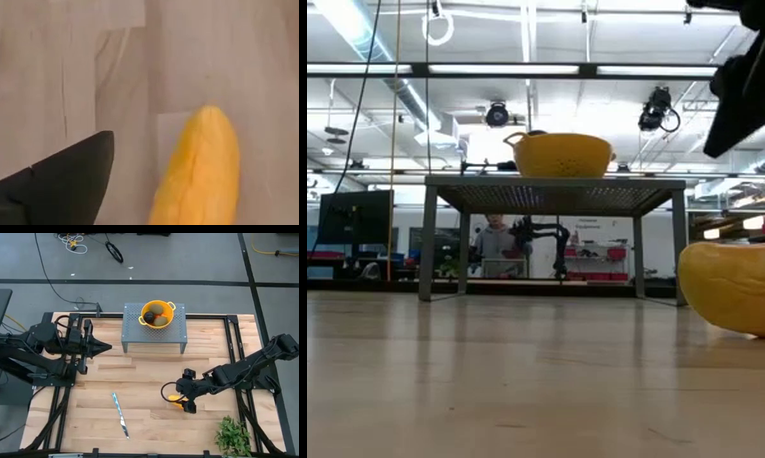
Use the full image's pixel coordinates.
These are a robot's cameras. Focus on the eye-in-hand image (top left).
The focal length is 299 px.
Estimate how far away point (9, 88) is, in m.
0.26
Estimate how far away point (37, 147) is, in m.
0.25
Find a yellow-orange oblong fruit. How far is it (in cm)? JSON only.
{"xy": [196, 187], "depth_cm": 17.9}
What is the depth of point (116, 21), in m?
0.27
